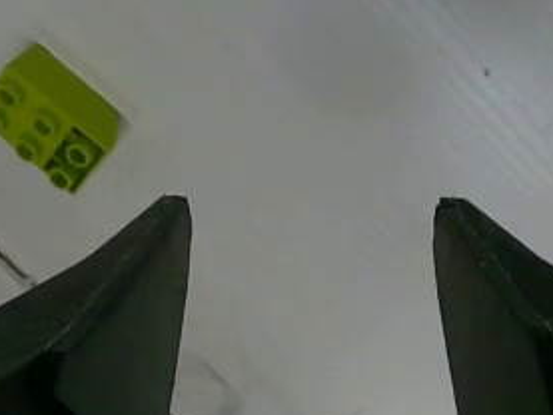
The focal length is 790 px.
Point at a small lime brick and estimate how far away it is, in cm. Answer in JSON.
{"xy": [54, 120], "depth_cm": 27.7}
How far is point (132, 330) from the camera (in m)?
0.102
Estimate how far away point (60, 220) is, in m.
0.332
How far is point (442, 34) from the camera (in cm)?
23.8
